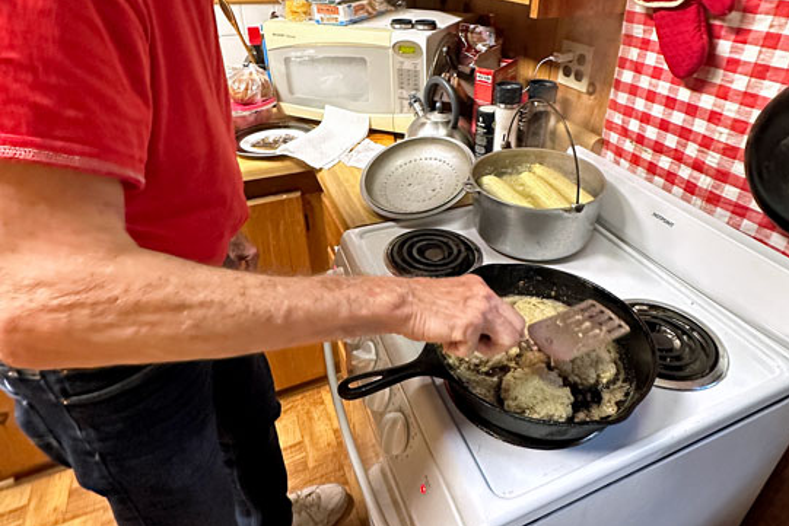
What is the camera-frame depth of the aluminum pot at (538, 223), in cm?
90.0
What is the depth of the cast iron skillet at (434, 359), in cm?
62.2
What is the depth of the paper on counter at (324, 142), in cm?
150.9
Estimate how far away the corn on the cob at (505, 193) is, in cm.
98.8
